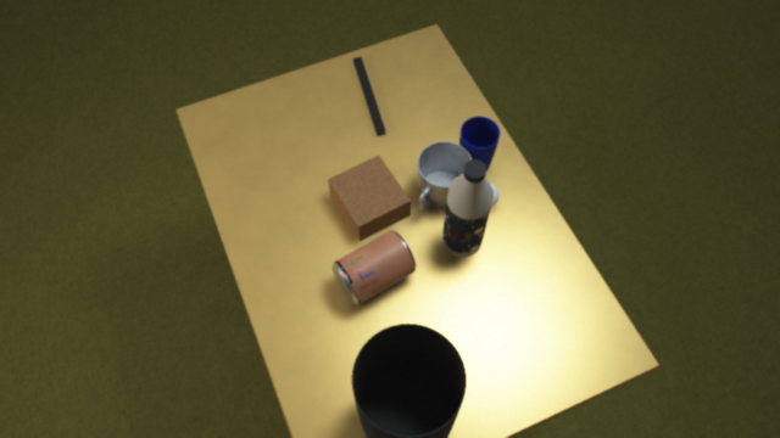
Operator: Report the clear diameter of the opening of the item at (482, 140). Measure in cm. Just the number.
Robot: 6.1
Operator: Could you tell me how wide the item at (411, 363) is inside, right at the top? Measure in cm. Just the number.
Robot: 13.5
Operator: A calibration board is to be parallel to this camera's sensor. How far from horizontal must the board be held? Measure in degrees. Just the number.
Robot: 29
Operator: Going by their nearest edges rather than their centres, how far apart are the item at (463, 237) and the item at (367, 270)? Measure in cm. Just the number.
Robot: 6.7
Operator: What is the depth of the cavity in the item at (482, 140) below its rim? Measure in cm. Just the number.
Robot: 8.3
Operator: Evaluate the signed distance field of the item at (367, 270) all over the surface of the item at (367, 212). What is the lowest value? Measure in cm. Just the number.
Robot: 2.8
